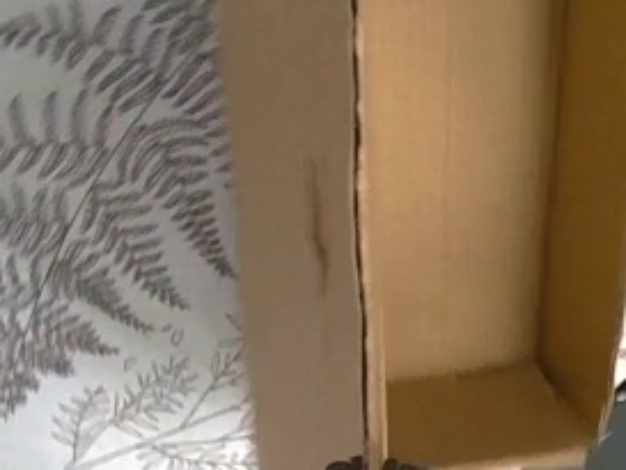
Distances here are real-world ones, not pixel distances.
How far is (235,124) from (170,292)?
2.28 inches

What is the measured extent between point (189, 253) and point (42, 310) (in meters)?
0.046

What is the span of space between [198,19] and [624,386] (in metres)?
0.194

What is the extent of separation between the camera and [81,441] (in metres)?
0.315

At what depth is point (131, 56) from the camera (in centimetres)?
27.9

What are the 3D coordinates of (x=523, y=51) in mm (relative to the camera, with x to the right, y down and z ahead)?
(62, -53, 294)

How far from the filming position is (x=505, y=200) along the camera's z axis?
0.308 meters

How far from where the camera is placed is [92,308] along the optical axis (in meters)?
0.301

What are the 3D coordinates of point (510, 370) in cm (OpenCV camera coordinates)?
(6.6, 4.5, 32.0)

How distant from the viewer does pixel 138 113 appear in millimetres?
284

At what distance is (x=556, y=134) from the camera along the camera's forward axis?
303 mm

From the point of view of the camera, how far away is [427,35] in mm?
289

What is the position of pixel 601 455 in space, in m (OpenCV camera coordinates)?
(0.108, 0.082, 0.355)

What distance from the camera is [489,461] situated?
11.03 inches

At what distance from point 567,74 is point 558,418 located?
0.340 feet

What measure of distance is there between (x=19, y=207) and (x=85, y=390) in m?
0.061

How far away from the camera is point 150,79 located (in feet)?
0.925
